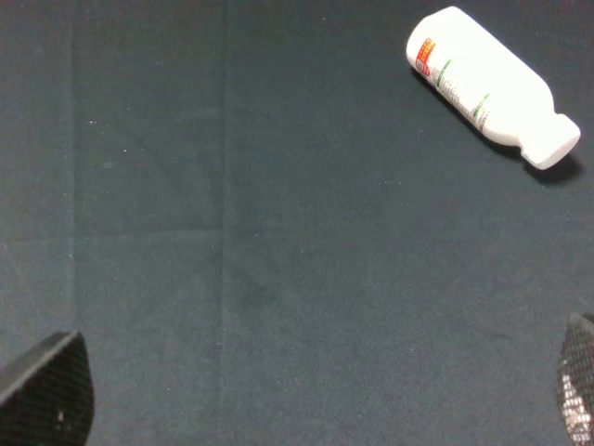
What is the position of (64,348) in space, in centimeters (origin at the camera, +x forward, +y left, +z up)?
(10.7, 4.4, -2.4)

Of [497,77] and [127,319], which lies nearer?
[127,319]

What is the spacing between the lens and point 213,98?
472mm

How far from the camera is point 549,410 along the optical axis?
35.0cm

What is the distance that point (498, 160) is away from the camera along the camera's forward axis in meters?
0.449

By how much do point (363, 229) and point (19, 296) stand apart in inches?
9.36

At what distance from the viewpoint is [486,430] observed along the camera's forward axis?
0.342m

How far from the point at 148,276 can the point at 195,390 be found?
0.086 m

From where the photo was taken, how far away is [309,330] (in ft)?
1.215

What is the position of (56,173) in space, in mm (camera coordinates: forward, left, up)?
(427, 180, 35)

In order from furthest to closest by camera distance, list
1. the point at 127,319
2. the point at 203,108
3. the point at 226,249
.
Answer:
1. the point at 203,108
2. the point at 226,249
3. the point at 127,319

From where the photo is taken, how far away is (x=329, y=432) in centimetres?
33.8

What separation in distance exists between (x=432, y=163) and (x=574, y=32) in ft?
0.717

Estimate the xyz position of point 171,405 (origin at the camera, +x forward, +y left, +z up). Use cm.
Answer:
(34.3, 7.5, -11.1)

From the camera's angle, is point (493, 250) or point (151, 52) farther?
point (151, 52)

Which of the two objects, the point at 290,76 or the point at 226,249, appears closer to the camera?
the point at 226,249

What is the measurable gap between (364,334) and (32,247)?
9.24 inches

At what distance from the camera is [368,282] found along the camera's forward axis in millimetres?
390

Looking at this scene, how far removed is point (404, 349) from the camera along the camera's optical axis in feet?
1.201

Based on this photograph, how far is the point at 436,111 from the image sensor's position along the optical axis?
0.474 meters

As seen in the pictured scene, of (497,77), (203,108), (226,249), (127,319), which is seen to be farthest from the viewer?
(203,108)

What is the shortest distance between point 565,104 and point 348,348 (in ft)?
0.955

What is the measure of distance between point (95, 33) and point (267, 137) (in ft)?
0.623
